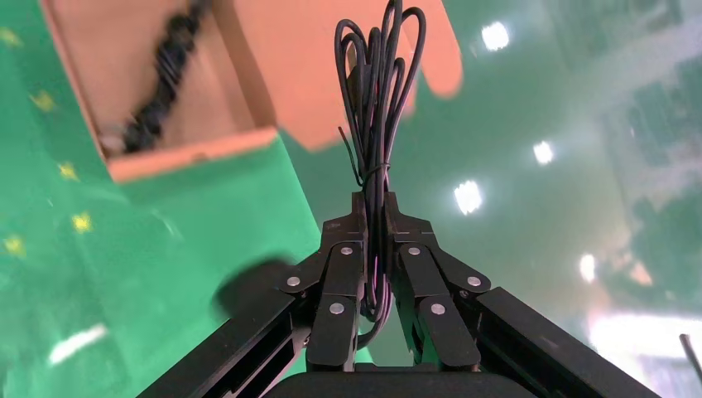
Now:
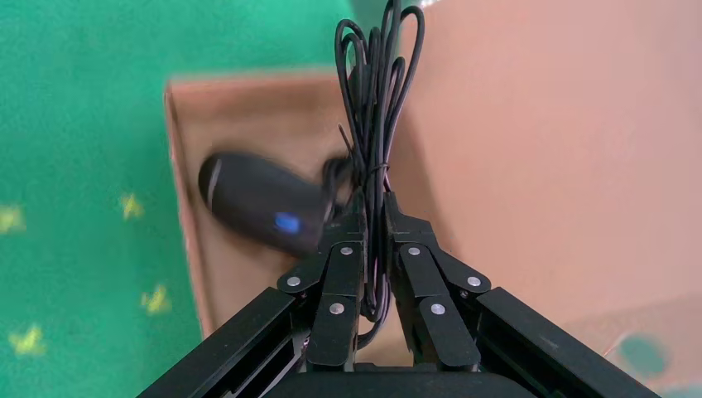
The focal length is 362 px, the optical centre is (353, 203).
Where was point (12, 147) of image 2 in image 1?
out of view
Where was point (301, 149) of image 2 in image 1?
[152, 24]
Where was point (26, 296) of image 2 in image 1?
out of view
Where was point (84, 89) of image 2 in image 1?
out of view
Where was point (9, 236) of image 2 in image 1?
out of view
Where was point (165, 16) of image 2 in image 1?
out of view
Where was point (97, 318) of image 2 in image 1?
[5, 127]
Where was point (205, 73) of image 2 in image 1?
out of view
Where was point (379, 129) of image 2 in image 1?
on the gripper
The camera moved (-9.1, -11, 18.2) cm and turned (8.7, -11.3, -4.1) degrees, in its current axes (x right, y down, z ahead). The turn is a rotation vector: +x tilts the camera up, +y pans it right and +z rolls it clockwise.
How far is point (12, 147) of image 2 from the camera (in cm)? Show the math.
Same point in image 1: out of view, so can't triangulate
Depth by eye: about 24.1 cm
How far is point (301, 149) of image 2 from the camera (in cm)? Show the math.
Same point in image 1: (152, 24)
Lens distortion: small
Corrected for the turn = (152, 24) rotated by (-8.7, 11.3, 4.1) degrees = (255, 89)
Shift in y = 89 - 149 = -60 px
Pixels from centre = 89 - 203 = -114 px
Depth = (focal length * move down - pixels from centre * move ahead) / shift = (362 * (-11) - (-114) * 18.2) / (-60) = (-3982 - (-2074.8)) / (-60) = -1907.2 / (-60) = 31.8 cm
